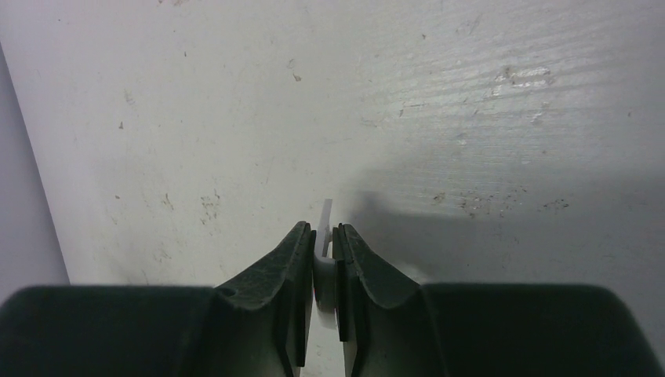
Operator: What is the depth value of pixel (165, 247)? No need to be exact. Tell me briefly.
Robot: Maybe 31 centimeters.
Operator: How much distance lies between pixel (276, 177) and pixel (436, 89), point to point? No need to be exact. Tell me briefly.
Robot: Close to 10 centimeters.
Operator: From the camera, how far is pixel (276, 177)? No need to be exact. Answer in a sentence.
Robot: I'd estimate 19 centimeters.
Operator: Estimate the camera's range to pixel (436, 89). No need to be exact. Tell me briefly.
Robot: Looks like 12 centimeters.
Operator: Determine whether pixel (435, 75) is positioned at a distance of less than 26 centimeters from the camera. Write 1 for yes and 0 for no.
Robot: 1
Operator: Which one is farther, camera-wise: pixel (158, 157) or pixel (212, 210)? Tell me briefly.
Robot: Probably pixel (158, 157).
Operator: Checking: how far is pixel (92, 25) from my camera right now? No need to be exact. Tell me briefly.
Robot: Somewhere near 31 centimeters.
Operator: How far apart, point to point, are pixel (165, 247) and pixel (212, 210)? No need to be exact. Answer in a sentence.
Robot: The distance is about 10 centimeters.
